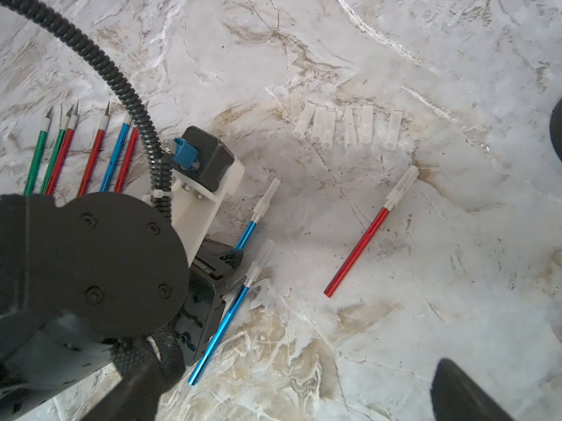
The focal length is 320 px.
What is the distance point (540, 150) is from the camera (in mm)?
282

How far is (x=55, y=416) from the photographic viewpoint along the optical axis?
337 mm

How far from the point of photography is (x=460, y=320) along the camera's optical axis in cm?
26.2

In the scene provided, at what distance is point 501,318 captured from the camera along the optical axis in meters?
0.254

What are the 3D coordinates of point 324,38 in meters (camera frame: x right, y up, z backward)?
(0.055, 0.200, -0.388)

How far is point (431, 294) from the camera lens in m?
0.274

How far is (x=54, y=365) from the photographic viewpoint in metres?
0.125

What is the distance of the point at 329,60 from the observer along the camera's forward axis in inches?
14.77

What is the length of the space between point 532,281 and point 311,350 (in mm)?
192

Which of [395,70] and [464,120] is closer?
[464,120]

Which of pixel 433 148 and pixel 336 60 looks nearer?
pixel 433 148

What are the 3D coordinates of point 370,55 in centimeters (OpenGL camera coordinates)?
(10.5, 16.9, -36.2)

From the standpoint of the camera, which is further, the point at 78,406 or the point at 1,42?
the point at 1,42

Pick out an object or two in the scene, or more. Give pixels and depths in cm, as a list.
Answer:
- red knife [355, 251]: 29.5 cm

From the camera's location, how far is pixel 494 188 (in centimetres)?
28.3

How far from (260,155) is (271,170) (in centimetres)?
2.4

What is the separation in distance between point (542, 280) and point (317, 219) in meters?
0.194

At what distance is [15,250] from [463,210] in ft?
1.015
